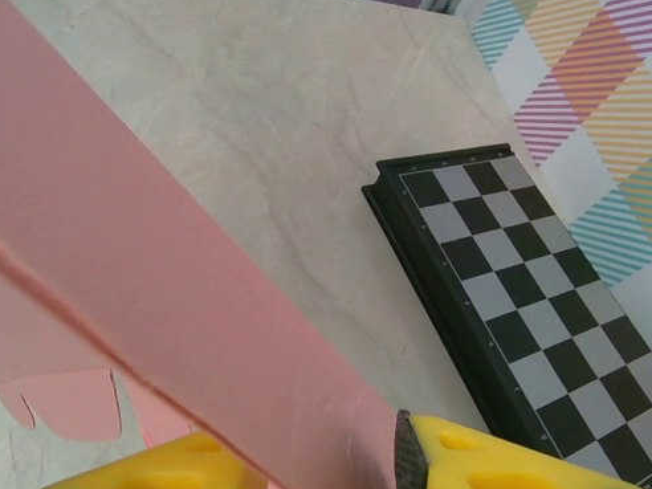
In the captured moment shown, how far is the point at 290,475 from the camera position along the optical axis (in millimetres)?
77

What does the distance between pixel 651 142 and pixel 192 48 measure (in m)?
0.481

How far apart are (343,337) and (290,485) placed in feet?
1.186

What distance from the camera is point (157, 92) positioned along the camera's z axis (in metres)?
0.518

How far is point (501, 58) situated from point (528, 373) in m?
0.464

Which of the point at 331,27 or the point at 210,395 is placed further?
the point at 331,27

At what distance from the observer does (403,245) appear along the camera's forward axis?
49.3 centimetres

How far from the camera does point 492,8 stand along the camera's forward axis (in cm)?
72.8

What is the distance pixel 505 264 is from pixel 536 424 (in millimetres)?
146

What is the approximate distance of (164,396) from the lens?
0.065 meters

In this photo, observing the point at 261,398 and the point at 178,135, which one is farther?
the point at 178,135

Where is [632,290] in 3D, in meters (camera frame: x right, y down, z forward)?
(0.310, 0.047, 0.520)

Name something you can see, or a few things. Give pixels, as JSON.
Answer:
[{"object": "pink panel", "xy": [109, 235]}]

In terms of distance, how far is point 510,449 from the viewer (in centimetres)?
7.5

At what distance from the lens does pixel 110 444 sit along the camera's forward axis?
34.0 centimetres

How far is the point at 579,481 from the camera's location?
0.065 m

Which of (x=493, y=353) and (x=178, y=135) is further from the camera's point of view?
(x=178, y=135)

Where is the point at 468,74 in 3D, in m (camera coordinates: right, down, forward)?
(0.194, -0.231, 0.708)
